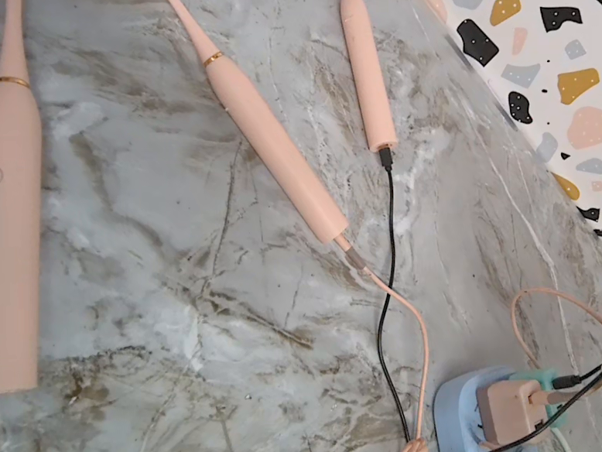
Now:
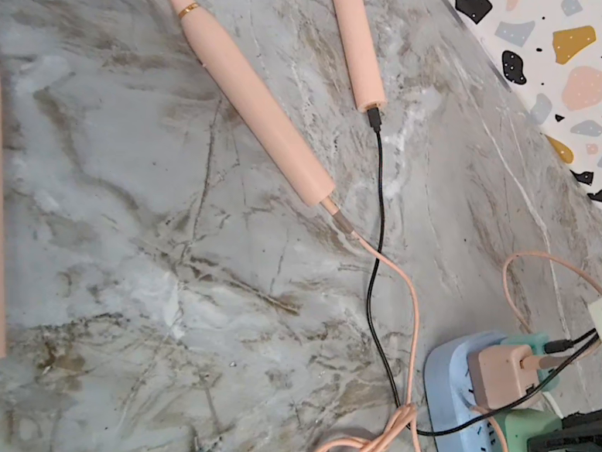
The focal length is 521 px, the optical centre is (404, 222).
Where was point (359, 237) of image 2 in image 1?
[371, 272]
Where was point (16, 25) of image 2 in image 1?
[56, 75]
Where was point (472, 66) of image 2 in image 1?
[479, 107]
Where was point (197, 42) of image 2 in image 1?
[221, 88]
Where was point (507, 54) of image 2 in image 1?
[513, 95]
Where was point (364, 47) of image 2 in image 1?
[376, 90]
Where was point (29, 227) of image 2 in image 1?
[61, 262]
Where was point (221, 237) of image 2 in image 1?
[239, 273]
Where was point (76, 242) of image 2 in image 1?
[104, 277]
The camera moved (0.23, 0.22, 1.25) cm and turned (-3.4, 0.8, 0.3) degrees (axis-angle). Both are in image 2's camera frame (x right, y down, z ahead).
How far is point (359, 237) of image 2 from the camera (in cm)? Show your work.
In image 1: (371, 272)
Lens distortion: small
Without the rotation = (371, 272) rotated by (3.4, -0.8, -0.3) degrees = (364, 241)
Disparity in x = 364 − 359 = 5 px, too small to triangulate
Depth ≈ 38.8 cm
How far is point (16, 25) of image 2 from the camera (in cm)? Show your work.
In image 1: (56, 75)
Lens distortion: small, but non-square pixels can throw off triangulation
Depth ≈ 25.9 cm
